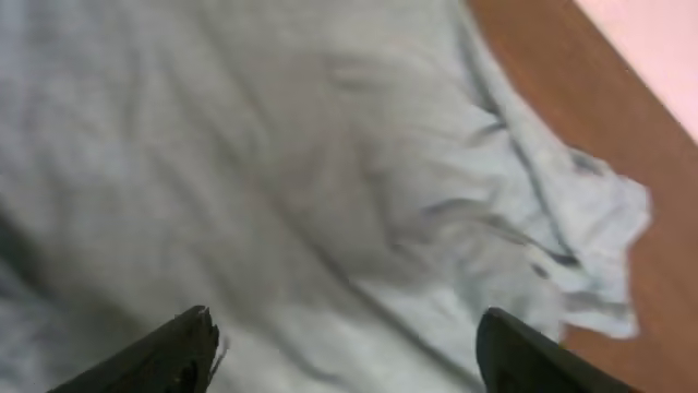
**Question:** Along the gripper's pointing direction, how far is the fingertip plane from the light garment located at (285, 163) (inches)? Just the number.
**Answer:** 2.9

**Question:** is the gripper right of the light garment located at (285, 163)
Answer yes or no.
**Answer:** Yes

**Question:** In the tool frame, what's the up-or-down component of the offset to the light garment located at (285, 163) from the tool axis (inches)?
**Answer:** 0.8 up

